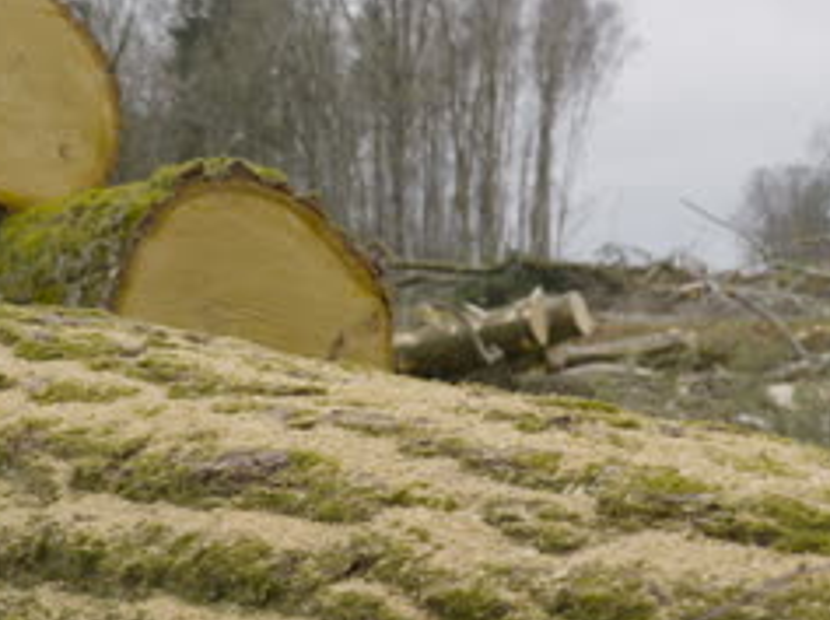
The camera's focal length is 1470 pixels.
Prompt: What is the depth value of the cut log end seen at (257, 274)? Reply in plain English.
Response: Roughly 2.87 metres.

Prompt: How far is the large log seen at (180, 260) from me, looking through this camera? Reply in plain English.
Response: It's roughly 2.80 metres from the lens.

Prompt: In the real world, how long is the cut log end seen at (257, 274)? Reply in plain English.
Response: I make the cut log end seen at (257, 274) about 0.51 metres.

